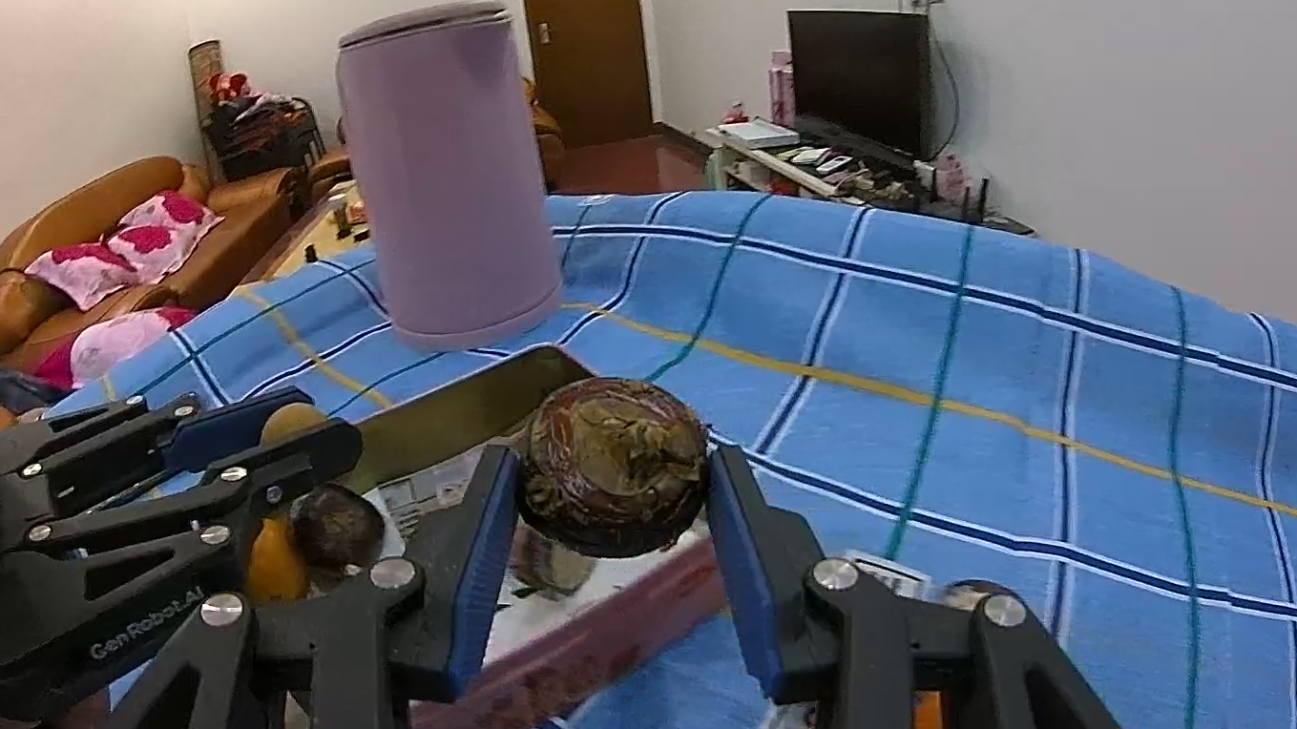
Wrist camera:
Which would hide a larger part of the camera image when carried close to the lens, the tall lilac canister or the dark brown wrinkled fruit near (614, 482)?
the tall lilac canister
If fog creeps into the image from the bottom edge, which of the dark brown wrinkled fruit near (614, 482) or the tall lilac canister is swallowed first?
the dark brown wrinkled fruit
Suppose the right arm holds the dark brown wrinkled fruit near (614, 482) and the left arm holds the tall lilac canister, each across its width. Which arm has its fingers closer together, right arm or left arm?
right arm
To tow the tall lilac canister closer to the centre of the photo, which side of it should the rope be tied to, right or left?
right
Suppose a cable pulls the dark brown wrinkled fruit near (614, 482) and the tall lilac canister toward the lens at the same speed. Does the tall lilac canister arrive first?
no
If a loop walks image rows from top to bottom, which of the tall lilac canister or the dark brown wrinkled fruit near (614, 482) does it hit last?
the dark brown wrinkled fruit
